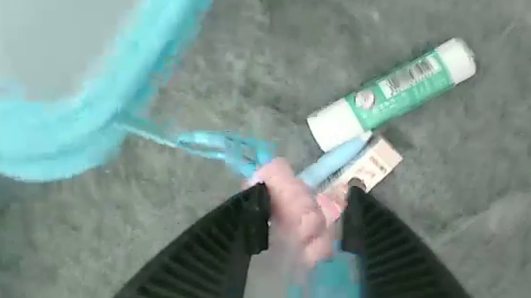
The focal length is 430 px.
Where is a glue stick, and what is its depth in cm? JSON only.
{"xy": [390, 96], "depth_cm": 20.8}
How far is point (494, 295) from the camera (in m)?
0.256
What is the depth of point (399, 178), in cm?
23.5
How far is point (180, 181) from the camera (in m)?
0.234
